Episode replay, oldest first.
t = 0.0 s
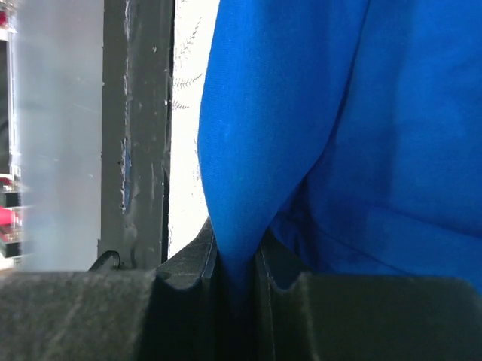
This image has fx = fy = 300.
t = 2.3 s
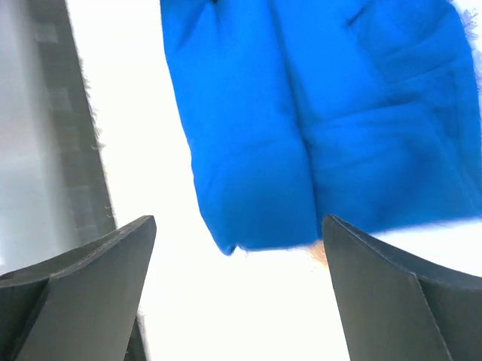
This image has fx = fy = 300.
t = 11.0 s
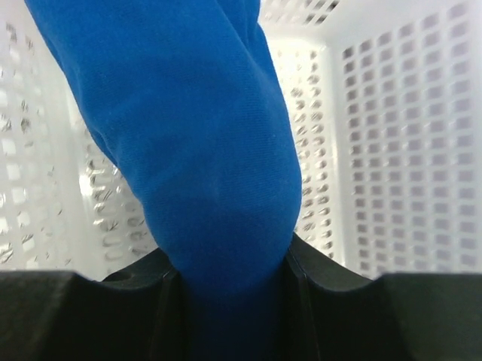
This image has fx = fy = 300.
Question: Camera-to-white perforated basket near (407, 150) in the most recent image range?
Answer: 19.7 centimeters

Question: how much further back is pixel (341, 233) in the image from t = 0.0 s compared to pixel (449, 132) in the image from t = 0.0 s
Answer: 2.9 centimeters

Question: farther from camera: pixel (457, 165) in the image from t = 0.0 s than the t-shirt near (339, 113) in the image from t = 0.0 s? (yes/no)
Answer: No

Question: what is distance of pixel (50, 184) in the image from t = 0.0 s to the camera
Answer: 46.4 centimeters

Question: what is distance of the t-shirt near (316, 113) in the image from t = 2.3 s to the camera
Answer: 19.4 centimeters

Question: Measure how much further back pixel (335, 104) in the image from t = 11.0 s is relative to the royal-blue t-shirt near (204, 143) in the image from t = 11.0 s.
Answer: 15.8 centimeters

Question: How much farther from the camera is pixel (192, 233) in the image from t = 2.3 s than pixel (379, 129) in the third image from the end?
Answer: 13.6 centimeters

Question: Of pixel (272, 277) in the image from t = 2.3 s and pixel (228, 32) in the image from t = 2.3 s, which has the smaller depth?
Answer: Pixel (228, 32) in the image from t = 2.3 s

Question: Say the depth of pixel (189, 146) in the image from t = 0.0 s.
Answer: 23.1 centimeters

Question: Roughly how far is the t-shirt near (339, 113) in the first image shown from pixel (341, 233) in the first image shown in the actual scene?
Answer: 6.0 centimeters

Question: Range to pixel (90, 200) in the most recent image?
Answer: 18.1 centimeters

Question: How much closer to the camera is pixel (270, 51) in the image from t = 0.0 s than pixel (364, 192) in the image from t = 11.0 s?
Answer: 13.9 centimeters

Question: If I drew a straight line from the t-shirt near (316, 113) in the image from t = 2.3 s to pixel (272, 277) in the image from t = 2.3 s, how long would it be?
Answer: 12.9 centimeters

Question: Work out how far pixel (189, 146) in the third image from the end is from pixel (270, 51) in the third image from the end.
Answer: 14.6 centimeters

